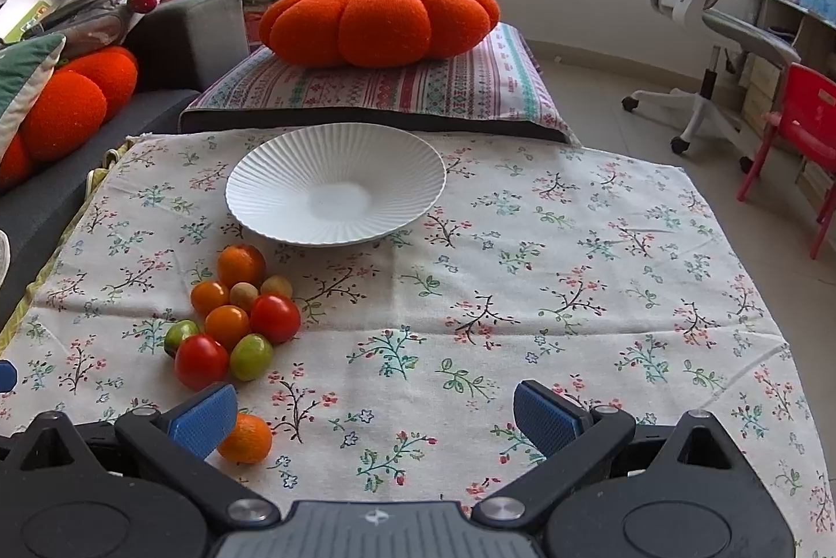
I want the one farther from the camera, the big orange pumpkin pillow at (x=367, y=22) or the floral cloth at (x=581, y=271).
big orange pumpkin pillow

The red tomato at (x=274, y=315) — depth? [centimetres] Roughly is fine. Leave out the unit.
31

Compute the depth of the white ribbed plate at (x=344, y=183) in camera coordinates. [centimetres] Roughly is fine. Leave out the unit.
45

